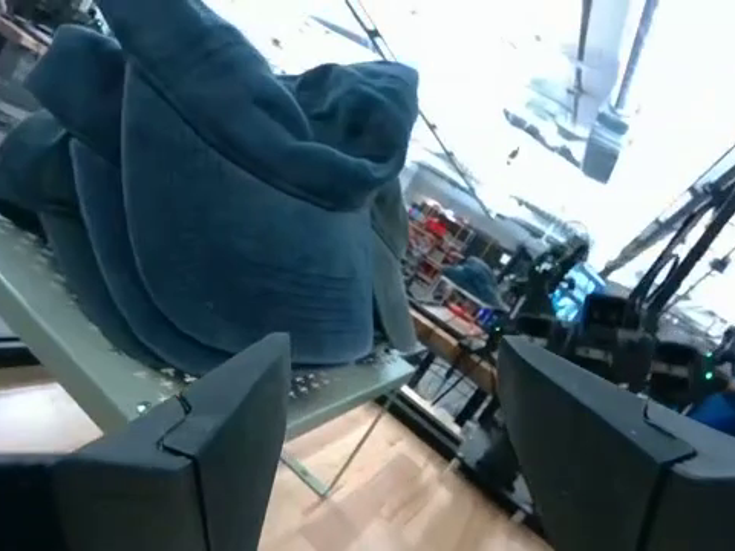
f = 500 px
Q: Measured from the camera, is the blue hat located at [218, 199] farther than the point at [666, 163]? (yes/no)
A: No.
